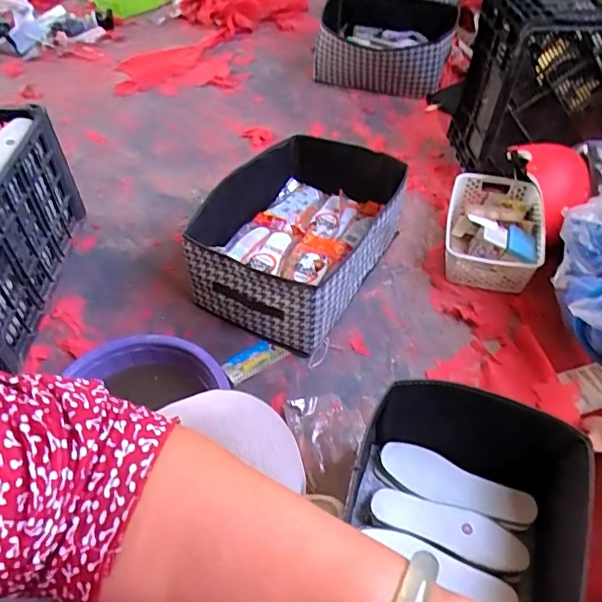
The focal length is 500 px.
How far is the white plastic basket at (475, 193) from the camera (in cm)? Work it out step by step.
Edge pixels: (495, 176), (495, 291)
True span ≈ 25.5 cm
Apparent span = 291 − 176 = 115 px
Depth = focal length × true span ÷ apparent span = 500 × 25.5 ÷ 115 = 110.9 cm
